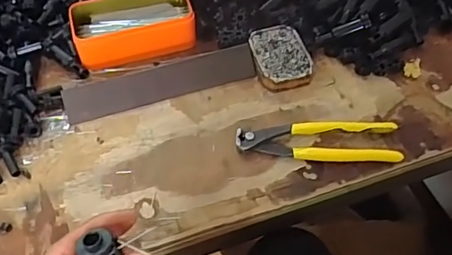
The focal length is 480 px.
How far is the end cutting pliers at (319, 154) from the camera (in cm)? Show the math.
Edge pixels: (240, 150), (395, 150)
Real span across the view ≈ 16.2 cm
Span in the image = 395 - 240 = 155 px
Depth = focal length * real span / span in the image = 480 * 16.2 / 155 = 50.2 cm
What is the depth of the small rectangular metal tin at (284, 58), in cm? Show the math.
Edge pixels: (273, 26), (290, 88)
Real span across the view ≈ 7.7 cm
Span in the image = sqrt((290 - 273)^2 + (88 - 26)^2) = 64 px
Depth = focal length * real span / span in the image = 480 * 7.7 / 64 = 57.8 cm
